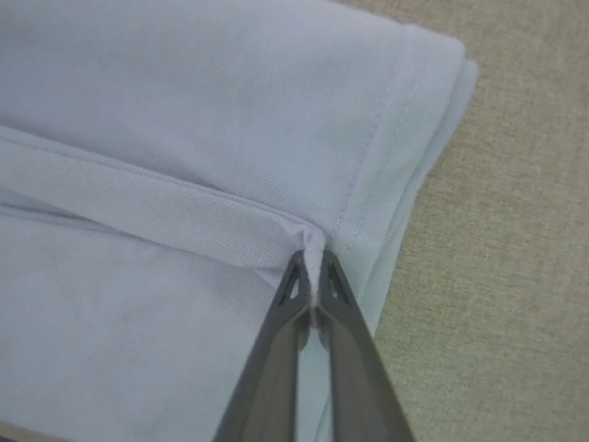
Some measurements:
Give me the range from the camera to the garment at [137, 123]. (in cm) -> 10.4 cm
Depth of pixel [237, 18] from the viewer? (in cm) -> 9.8 cm
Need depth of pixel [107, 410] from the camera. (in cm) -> 11.0 cm
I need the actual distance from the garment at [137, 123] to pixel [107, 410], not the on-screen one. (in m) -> 0.102 m
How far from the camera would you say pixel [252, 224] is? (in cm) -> 10.2 cm
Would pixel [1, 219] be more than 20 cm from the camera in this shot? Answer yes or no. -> no
